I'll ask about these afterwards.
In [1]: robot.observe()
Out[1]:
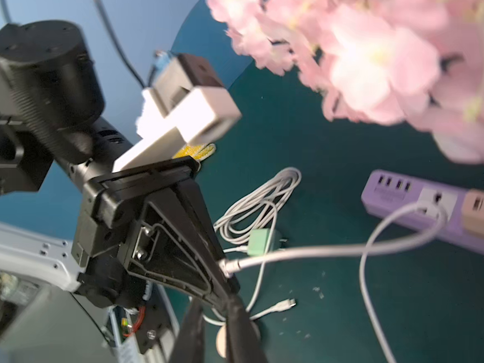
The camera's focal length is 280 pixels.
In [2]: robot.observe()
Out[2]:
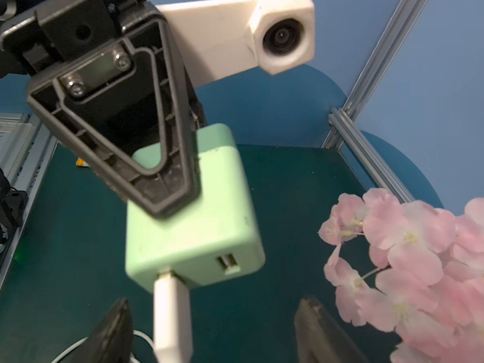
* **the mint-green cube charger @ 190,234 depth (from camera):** 8.4 centimeters.
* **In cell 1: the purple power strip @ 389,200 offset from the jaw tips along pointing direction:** 23.9 centimeters.
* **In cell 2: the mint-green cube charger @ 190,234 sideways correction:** 1.1 centimeters left.
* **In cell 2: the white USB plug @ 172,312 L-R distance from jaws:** 1.6 centimeters left.
